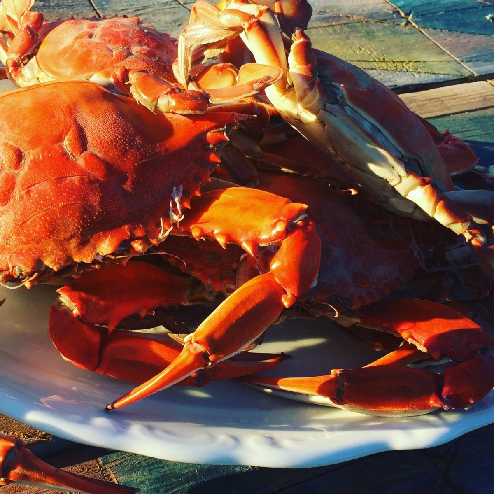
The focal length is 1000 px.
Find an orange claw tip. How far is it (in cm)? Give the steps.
Position in the image: (165, 377)
Edges: (106, 411), (205, 353)
Apparent size = √((205 - 106)² + (411 - 353)²) = 115 px
Physical size ≈ 4.3 cm
Depth = focal length × physical size / apparent size = 1000 × 4.3 / 115 = 37.4 cm
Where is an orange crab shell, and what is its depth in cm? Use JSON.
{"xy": [57, 181], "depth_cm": 39.7}
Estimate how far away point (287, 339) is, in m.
0.439
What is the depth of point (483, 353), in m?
0.407
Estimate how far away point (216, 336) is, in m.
0.373
